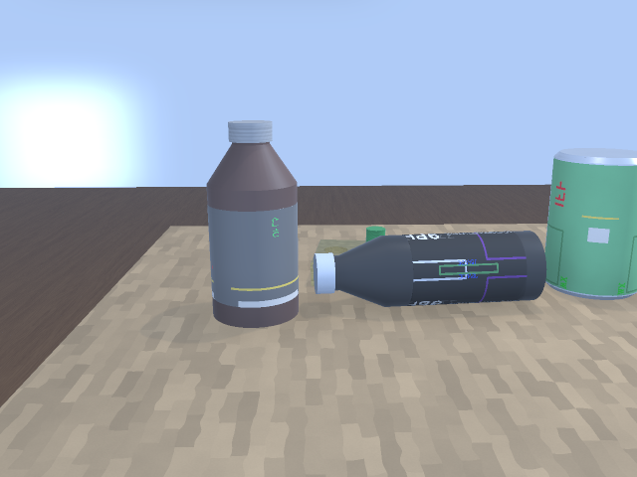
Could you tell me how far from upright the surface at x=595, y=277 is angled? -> 0°
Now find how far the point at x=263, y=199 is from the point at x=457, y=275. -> 15.0 cm
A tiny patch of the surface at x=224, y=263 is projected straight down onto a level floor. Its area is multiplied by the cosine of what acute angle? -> 90°
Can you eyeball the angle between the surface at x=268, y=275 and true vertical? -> 0°
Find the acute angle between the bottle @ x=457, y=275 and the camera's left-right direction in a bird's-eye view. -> 7°
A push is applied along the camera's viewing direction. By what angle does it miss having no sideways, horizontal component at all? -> 75°
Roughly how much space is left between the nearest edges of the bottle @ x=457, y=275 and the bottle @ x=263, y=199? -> 1.3 cm
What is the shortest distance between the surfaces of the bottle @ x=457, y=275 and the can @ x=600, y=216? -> 2.7 cm
